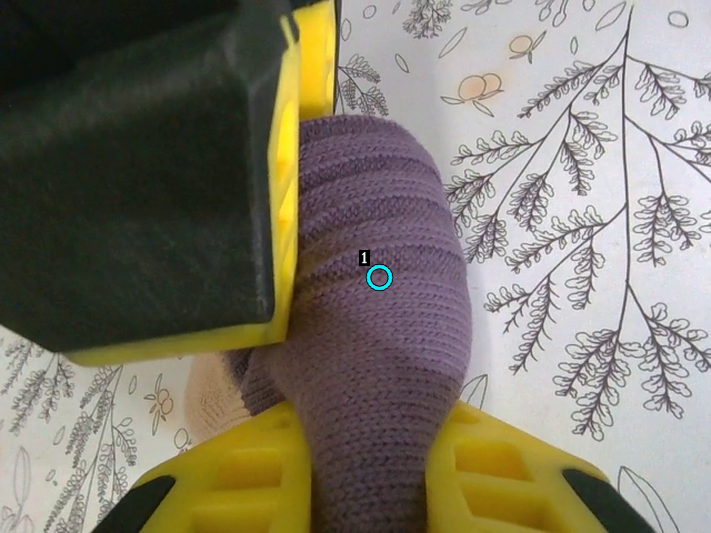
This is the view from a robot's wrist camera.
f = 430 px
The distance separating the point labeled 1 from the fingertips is 4 cm.
